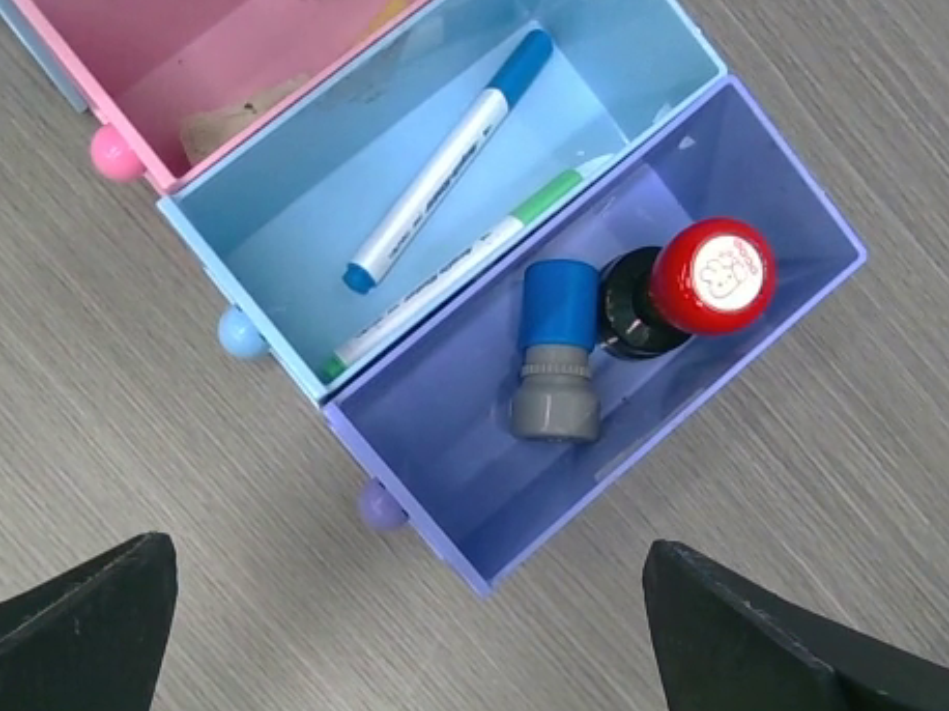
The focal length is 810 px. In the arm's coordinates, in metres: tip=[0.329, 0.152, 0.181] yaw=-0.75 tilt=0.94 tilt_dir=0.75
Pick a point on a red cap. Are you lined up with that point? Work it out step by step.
Red cap: pixel (715, 274)
Where the gripper would land if it went straight down: (371, 532)
Offset right in the image: about 0.099 m
Offset up in the image: about 0.081 m
Image right, in the arm's axes = (cos(yaw), sin(yaw)) = (cos(-0.75), sin(-0.75)) = (0.732, -0.682)
Image up, in the arm's axes = (-sin(yaw), cos(yaw)) = (0.682, 0.732)
Move = offset right * image right + offset up * image up = 0.099 * (0.732, -0.682) + 0.081 * (0.682, 0.732) = (0.128, -0.008) m
New position = tip + move = (0.329, 0.152) + (0.128, -0.008) = (0.457, 0.144) m
Length of the move = sqrt(0.128^2 + (-0.008)^2) = 0.128 m
Lined up (within 0.02 m)? 0.128 >= 0.02, so no
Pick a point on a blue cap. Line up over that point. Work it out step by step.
Blue cap: pixel (564, 289)
Where the gripper would land if it went straight down: (371, 532)
Offset right in the image: about 0.065 m
Offset up in the image: about 0.088 m
Image right, in the arm's axes = (cos(yaw), sin(yaw)) = (cos(-0.75), sin(-0.75)) = (0.732, -0.682)
Image up, in the arm's axes = (-sin(yaw), cos(yaw)) = (0.682, 0.732)
Move = offset right * image right + offset up * image up = 0.065 * (0.732, -0.682) + 0.088 * (0.682, 0.732) = (0.108, 0.020) m
New position = tip + move = (0.329, 0.152) + (0.108, 0.020) = (0.437, 0.172) m
Length of the move = sqrt(0.108^2 + 0.020^2) = 0.110 m
Lined up before the move (within 0.02 m)? 0.110 >= 0.02, so no
